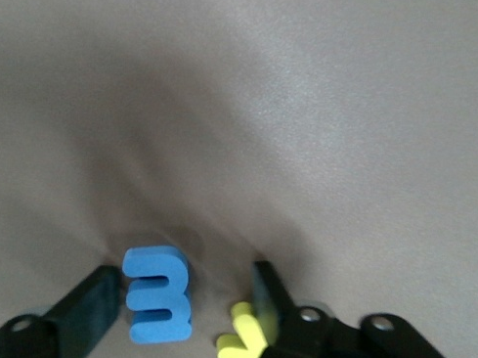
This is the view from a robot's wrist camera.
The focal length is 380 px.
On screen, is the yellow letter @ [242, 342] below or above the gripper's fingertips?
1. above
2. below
2. below
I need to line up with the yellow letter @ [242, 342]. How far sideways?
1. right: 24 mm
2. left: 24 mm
1. right: 24 mm
